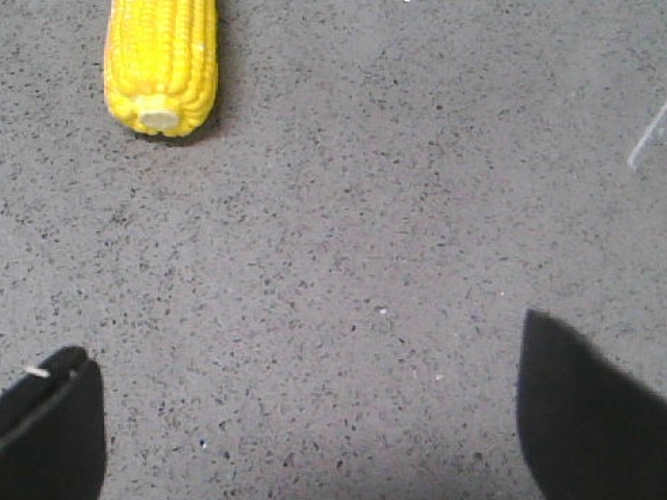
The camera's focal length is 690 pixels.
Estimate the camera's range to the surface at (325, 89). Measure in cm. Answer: 35.3 centimeters.
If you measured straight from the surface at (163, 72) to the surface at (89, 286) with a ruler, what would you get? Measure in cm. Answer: About 9.7 centimeters, straight-line.
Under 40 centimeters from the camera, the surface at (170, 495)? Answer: yes
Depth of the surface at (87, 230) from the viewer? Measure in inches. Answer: Depth: 11.8 inches.
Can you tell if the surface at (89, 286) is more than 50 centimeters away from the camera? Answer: no
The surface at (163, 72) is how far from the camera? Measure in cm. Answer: Maybe 29.4 centimeters.
